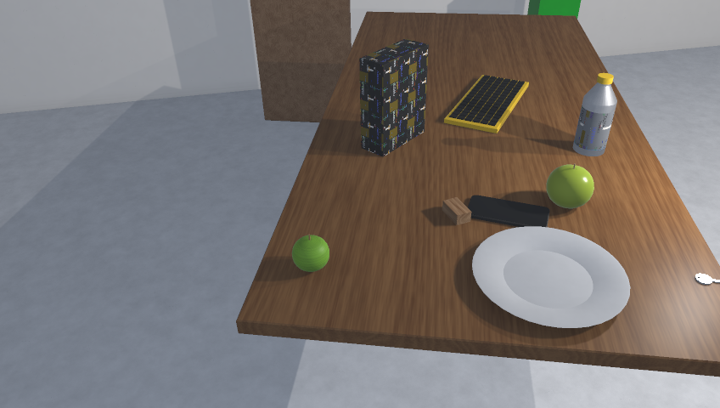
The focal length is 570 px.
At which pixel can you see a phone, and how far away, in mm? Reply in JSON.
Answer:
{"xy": [508, 212], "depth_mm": 1062}

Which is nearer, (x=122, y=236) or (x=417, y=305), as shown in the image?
(x=417, y=305)

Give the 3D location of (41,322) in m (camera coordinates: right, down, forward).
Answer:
(-0.954, 0.354, 1.719)

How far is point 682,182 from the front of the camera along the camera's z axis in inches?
89.94

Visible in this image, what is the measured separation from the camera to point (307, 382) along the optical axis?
1523 mm

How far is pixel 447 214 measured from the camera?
1.070 meters

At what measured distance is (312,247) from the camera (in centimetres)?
91.5

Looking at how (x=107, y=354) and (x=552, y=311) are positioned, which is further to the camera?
(x=107, y=354)

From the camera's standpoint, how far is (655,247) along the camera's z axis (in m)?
0.982

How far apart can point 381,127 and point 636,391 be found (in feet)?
3.162

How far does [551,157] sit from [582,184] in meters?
0.215

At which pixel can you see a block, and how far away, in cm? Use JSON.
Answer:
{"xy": [457, 211], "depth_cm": 104.3}

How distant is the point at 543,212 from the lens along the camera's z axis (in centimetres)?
105.7

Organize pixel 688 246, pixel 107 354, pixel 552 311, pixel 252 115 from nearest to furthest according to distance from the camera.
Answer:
pixel 552 311 → pixel 688 246 → pixel 107 354 → pixel 252 115

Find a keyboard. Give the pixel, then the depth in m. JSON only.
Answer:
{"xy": [487, 104], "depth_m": 1.425}

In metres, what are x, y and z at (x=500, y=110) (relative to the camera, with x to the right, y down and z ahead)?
(0.341, -0.225, 1.392)

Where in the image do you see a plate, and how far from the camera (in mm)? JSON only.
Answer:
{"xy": [551, 277], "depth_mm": 919}

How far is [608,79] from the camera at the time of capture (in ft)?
3.798

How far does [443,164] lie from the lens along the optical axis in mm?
1223

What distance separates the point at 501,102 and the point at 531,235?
0.536 metres

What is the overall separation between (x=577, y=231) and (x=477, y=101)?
0.526 metres
